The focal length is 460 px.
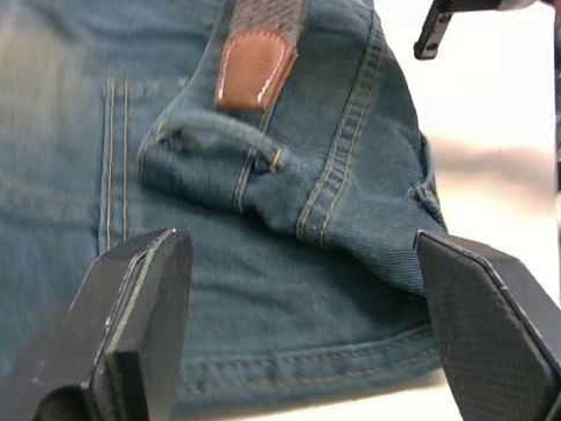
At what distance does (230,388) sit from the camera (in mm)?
148

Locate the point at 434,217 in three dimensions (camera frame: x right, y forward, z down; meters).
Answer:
(0.070, 0.210, 0.003)

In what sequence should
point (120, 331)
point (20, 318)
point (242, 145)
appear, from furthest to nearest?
1. point (242, 145)
2. point (20, 318)
3. point (120, 331)

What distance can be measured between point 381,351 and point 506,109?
283mm

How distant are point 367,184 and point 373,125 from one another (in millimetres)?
41

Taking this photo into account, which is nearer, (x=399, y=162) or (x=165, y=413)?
(x=165, y=413)

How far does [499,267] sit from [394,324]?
0.370ft

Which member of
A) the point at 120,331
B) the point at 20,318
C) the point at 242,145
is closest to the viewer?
the point at 120,331

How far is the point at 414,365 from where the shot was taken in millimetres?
175

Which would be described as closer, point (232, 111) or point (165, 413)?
point (165, 413)

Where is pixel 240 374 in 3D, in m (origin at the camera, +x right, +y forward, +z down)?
(-0.013, 0.150, 0.054)

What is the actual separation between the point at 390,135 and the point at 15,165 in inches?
6.64

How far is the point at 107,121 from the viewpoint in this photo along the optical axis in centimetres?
20.0

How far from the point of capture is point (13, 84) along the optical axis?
0.658ft

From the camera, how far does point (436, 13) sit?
228mm

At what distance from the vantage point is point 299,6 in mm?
211

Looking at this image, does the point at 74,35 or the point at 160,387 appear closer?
the point at 160,387

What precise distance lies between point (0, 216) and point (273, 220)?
0.10m

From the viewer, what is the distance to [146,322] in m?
0.06

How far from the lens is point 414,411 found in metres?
0.17

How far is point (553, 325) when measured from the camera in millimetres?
61

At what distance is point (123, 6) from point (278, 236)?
0.572ft

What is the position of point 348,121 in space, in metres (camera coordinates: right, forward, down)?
(0.034, 0.234, -0.045)
